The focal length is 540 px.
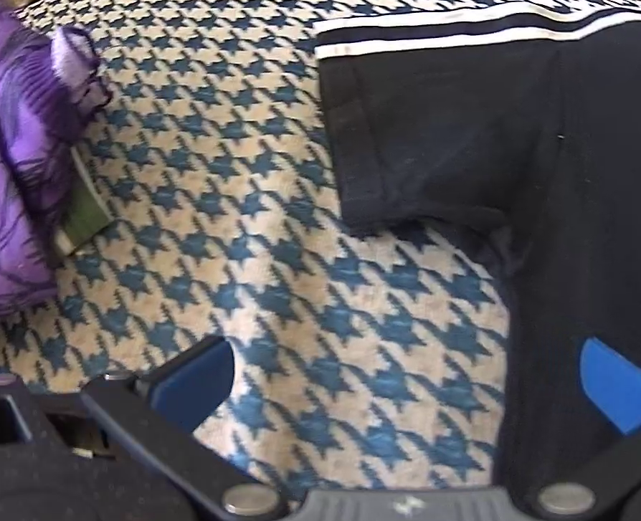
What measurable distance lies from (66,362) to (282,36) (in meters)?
0.21

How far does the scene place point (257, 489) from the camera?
6.9cm

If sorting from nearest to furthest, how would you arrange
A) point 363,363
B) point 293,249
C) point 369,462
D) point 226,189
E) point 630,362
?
point 630,362
point 369,462
point 363,363
point 293,249
point 226,189

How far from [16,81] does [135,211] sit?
0.281 feet

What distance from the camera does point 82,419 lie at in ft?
0.30

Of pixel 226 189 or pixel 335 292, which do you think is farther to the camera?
pixel 226 189

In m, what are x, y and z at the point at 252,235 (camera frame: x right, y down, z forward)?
(-0.029, -0.010, 0.224)

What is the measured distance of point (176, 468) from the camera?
7.4 centimetres

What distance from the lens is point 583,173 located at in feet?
0.70

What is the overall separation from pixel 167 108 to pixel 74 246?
9.4 cm

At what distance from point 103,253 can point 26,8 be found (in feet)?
1.04

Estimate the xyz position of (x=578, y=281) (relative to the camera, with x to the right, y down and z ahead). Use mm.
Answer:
(98, 10, 189)

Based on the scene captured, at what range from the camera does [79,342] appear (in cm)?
21.5

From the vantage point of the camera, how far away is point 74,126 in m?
0.21

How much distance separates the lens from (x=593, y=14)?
0.26 metres

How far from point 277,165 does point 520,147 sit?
109 millimetres

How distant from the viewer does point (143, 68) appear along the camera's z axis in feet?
0.99

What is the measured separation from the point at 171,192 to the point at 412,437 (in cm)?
15.8

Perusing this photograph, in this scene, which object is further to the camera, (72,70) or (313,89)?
(313,89)

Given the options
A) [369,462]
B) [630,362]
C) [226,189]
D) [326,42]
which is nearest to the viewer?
[630,362]

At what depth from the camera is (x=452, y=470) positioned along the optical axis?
6.66 inches

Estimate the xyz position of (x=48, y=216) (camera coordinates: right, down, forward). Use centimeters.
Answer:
(-12.4, -1.7, 22.0)

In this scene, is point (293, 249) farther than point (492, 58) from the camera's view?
No
